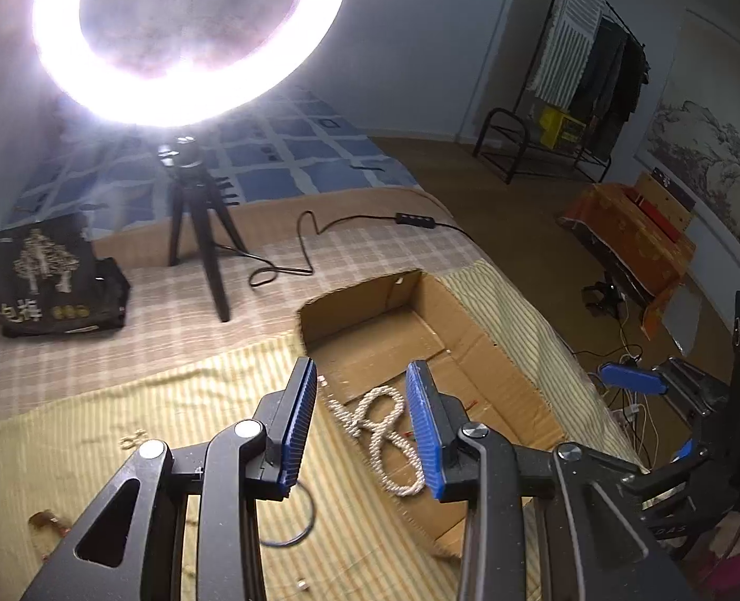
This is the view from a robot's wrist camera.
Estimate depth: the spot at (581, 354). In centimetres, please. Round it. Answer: roughly 90 centimetres
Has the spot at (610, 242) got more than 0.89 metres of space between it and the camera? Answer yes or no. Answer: yes
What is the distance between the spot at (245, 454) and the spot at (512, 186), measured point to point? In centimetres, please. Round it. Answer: roughly 196 centimetres
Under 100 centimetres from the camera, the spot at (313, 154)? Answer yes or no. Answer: yes
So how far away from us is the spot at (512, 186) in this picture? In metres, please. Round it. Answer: roughly 1.68 metres
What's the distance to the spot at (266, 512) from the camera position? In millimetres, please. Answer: roughly 221 millimetres
